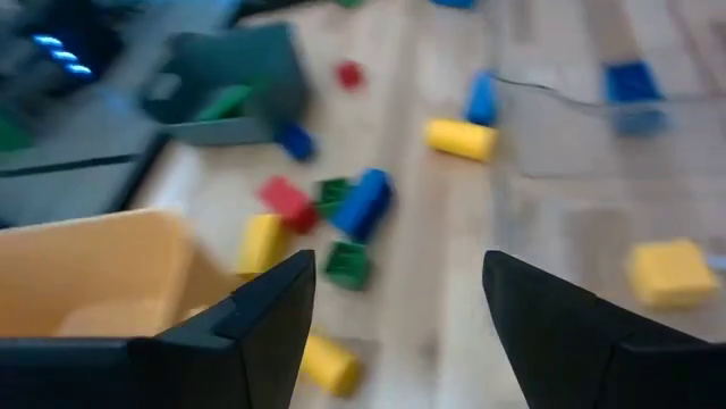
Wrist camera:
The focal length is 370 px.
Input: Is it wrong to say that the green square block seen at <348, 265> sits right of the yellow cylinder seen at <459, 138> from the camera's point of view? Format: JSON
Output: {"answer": "yes"}
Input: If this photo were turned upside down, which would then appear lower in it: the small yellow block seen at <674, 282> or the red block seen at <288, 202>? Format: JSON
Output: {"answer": "the red block"}
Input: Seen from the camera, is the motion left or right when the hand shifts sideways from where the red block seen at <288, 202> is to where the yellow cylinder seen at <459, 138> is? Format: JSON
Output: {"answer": "right"}
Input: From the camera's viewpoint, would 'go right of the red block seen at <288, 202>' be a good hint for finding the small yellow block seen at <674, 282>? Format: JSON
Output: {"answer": "yes"}
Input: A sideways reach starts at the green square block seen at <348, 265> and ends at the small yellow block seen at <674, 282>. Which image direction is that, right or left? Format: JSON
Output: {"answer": "right"}
